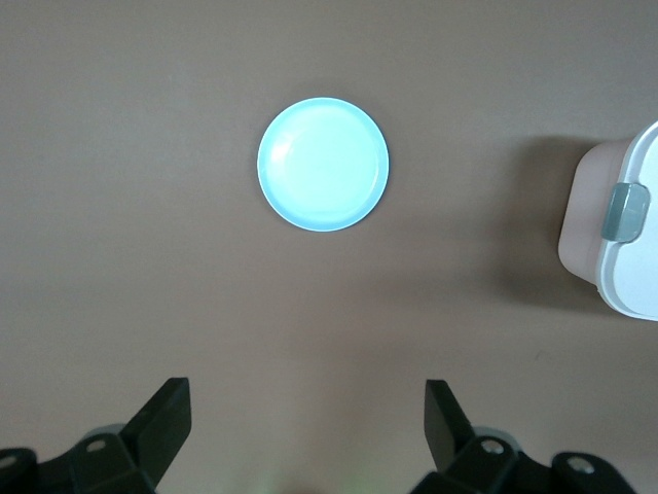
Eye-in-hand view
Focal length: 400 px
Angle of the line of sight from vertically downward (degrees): 10
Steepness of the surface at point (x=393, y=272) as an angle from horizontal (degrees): 0
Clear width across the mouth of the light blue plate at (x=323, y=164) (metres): 0.172
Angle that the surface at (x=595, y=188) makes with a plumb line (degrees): 10
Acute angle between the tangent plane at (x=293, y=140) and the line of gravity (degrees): 86
